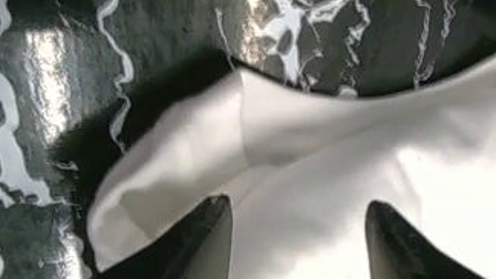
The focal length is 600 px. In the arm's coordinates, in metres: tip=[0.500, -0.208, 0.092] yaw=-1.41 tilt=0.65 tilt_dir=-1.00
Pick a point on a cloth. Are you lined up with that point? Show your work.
Cloth: at (464, 152)
Where the gripper would land if it went straight down: (174, 78)
Offset right in the picture ≈ 0.114 m
Offset up in the picture ≈ -0.057 m
Picture right, in the arm's axes = (cos(yaw), sin(yaw)) = (cos(-1.41), sin(-1.41)) = (0.160, -0.987)
Picture up, in the arm's axes = (-sin(yaw), cos(yaw)) = (0.987, 0.160)
Move = offset right * picture right + offset up * picture up = 0.114 * (0.160, -0.987) + (-0.057) * (0.987, 0.160) = (-0.038, -0.122) m
Target = tip + move = (0.500, -0.208) + (-0.038, -0.122) = (0.462, -0.330) m
Length of the move = sqrt((-0.038)^2 + (-0.122)^2) = 0.128 m
Lined up (within 0.02 m)? 0.128 >= 0.02, so no
